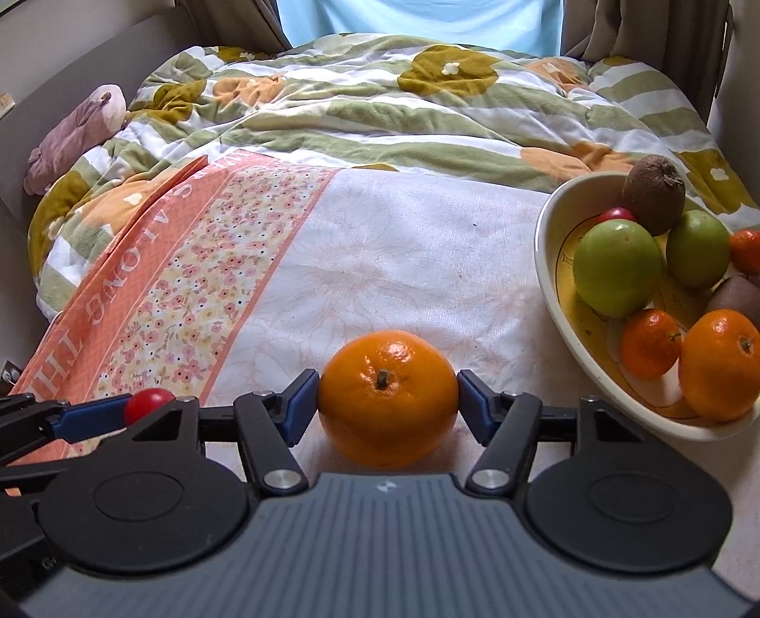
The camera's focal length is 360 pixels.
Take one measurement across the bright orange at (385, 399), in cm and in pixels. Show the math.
Actual span ≈ 5.1 cm
Endpoints: (318, 399), (458, 399)
Span in the image = 458 − 318 = 140 px
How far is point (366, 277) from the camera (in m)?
0.23
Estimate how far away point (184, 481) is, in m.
0.05
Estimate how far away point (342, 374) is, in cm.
12.3
